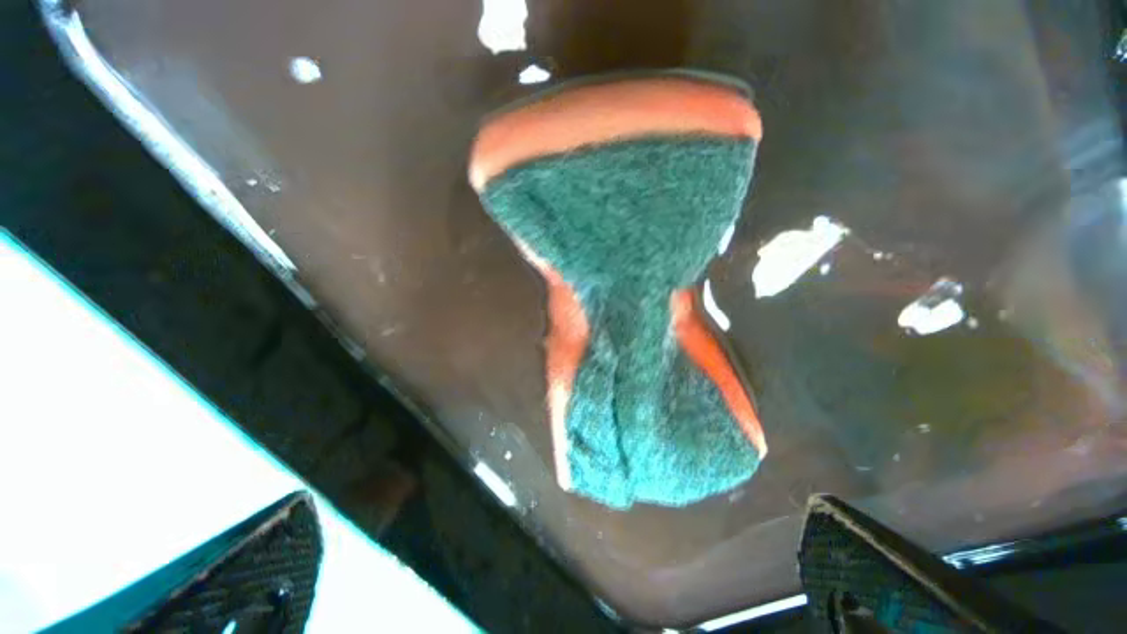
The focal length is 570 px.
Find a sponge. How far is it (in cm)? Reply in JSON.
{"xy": [611, 164], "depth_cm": 9.6}
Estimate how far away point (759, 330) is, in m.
0.138
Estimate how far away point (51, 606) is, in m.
0.236
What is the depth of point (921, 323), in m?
0.134
